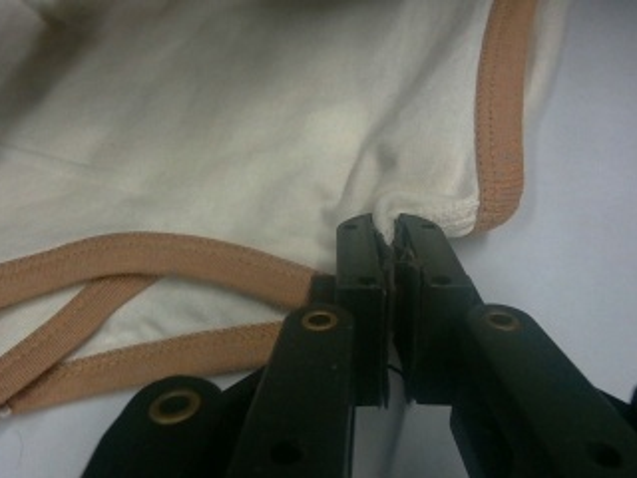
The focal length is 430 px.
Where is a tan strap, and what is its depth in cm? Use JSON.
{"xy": [500, 76], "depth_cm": 11.6}
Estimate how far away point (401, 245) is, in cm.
9.2
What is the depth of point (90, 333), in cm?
9.9
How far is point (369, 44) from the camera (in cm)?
13.6
